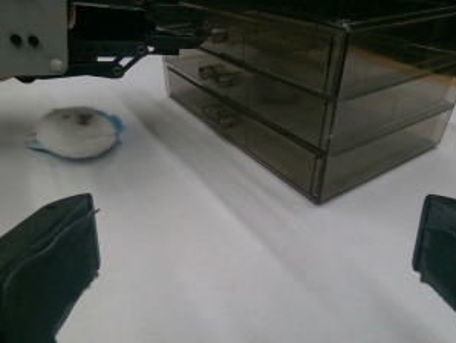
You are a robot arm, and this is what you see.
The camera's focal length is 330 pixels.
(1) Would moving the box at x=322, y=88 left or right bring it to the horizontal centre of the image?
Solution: left
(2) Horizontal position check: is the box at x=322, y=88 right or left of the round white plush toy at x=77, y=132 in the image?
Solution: right
